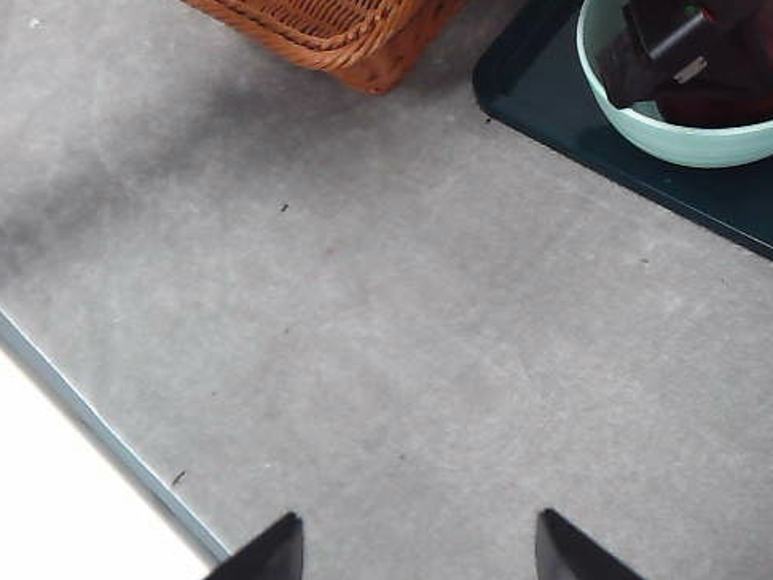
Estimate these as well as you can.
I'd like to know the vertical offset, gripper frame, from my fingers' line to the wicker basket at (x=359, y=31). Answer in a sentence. The up/down move of the end effector in its own frame that lines it up with the wicker basket is 9.5 centimetres up.
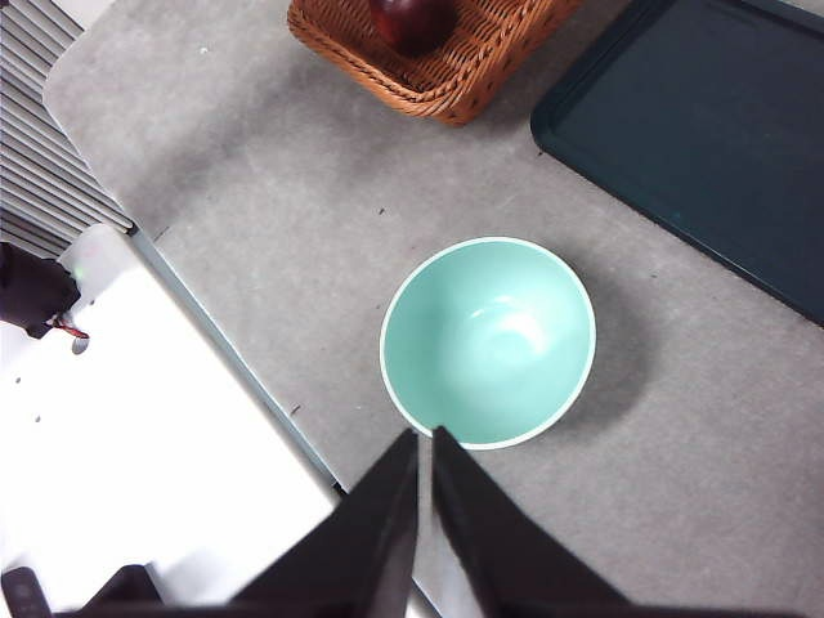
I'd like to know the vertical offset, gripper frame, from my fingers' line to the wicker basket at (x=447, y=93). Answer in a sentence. The up/down move of the end effector in its own frame that lines it up with the wicker basket is 6.5 centimetres up.
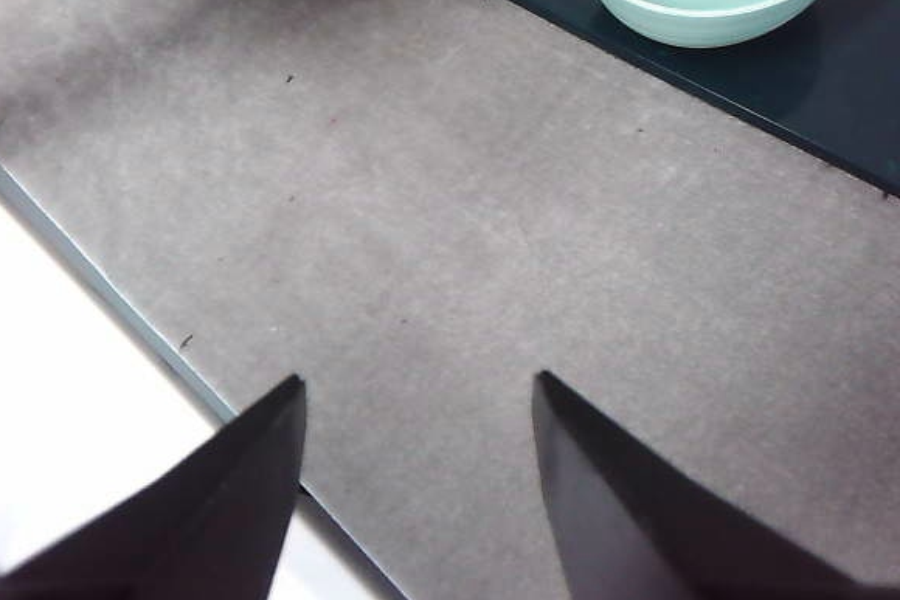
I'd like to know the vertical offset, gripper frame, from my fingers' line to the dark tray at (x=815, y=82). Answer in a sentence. The up/down move of the end effector in its own frame that lines it up with the dark tray is 1.9 centimetres up.
